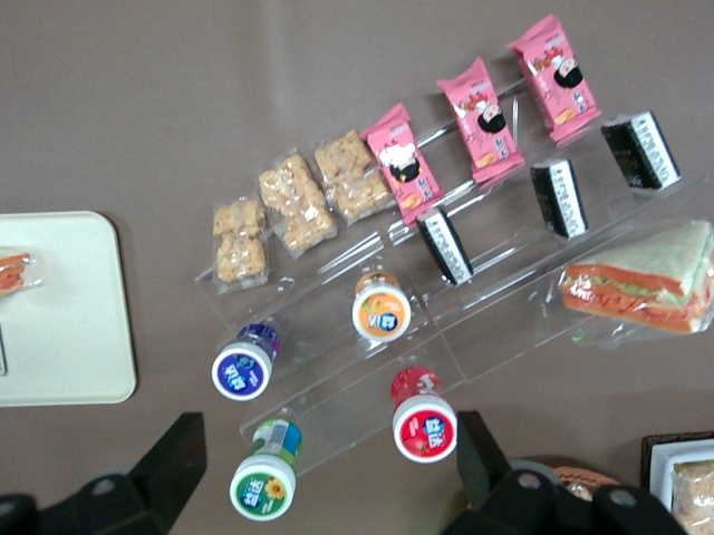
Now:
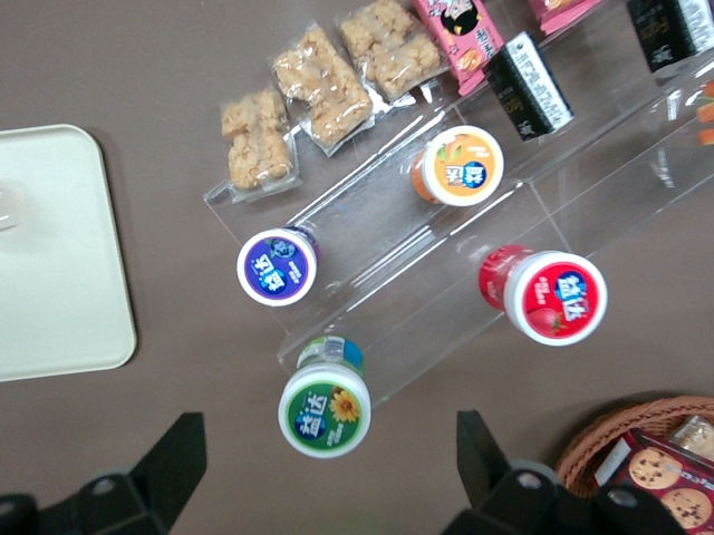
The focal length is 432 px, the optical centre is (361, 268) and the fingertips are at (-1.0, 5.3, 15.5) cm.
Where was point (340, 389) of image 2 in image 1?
[272, 477]
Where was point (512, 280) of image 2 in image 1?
[397, 414]
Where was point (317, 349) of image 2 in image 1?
[266, 434]
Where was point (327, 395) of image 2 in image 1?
[263, 480]
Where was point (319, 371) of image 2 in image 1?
[259, 464]
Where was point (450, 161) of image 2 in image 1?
[371, 311]
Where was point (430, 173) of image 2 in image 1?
[355, 318]
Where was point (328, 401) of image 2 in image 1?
[264, 485]
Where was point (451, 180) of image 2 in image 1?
[371, 324]
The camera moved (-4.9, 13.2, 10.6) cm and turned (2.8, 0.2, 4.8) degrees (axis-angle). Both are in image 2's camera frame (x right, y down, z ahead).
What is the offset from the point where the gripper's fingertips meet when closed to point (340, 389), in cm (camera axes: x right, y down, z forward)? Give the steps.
In image 1: (272, 477)
Lens distortion: small
Without the rotation = (272, 477) rotated by (-2.8, -0.2, -4.8) degrees = (287, 511)
Disparity in y = 511 − 389 = 122 px
Pixels from centre = 511 − 268 = 243 px
Depth = (focal length × move down − pixels from centre × move ahead) / disparity = (432 × 13.2 − 243 × 10.6) / 122 = (5702.4 − 2575.8) / 122 = 3126.6 / 122 = 25.6 cm
Right of the camera = (x − centre x) × depth / focal length = (340 − 361) × 25.6 / 432 = -1.2 cm
Down from the camera = (y − centre y) × depth / focal length = (389 − 268) × 25.6 / 432 = 7.2 cm
From the fingertips = (right, down, depth) − fingertips = (-1.2, 7.2, 25.6) − (-1.0, 5.3, 15.5) = (-0.2, 1.9, 10.1) cm
Would closing now pinch that exact spot? no
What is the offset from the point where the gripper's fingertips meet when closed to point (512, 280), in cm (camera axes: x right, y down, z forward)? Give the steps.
In image 1: (397, 414)
Lens distortion: small
Without the rotation = (397, 414) rotated by (-2.8, -0.2, -4.8) degrees = (409, 434)
Disparity in y = 434 − 280 = 154 px
Pixels from centre = 434 − 268 = 166 px
Depth = (focal length × move down − pixels from centre × move ahead) / disparity = (432 × 13.2 − 166 × 10.6) / 154 = (5702.4 − 1759.6) / 154 = 3942.8 / 154 = 25.6 cm
Right of the camera = (x − centre x) × depth / focal length = (512 − 361) × 25.6 / 432 = 8.9 cm
Down from the camera = (y − centre y) × depth / focal length = (280 − 268) × 25.6 / 432 = 0.7 cm
From the fingertips = (right, down, depth) − fingertips = (8.9, 0.7, 25.6) − (-1.0, 5.3, 15.5) = (9.9, -4.6, 10.1) cm
Would closing now pinch that exact spot? no
